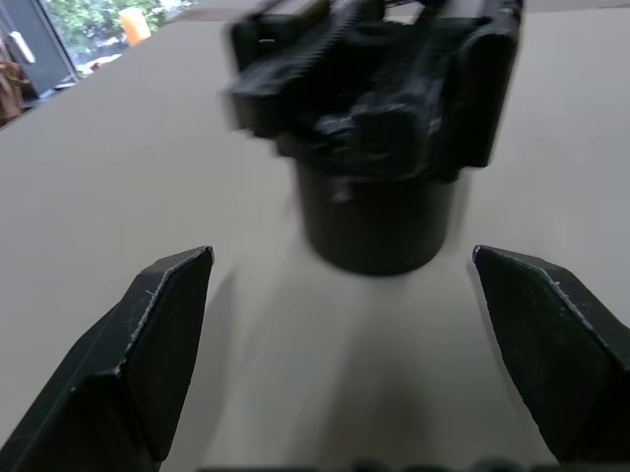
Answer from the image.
30 centimeters — is the point at [319, 288] closer than that to the camera?
=> Yep.
Depth ordering question: the point at [165, 405] in front of the point at [367, 381] relative to the camera?
=> Yep.
Depth estimate for the point at [186, 274], please.
=> 8.1 centimeters.
Distance of the point at [380, 252] from the lens?
=> 11.0 centimeters.
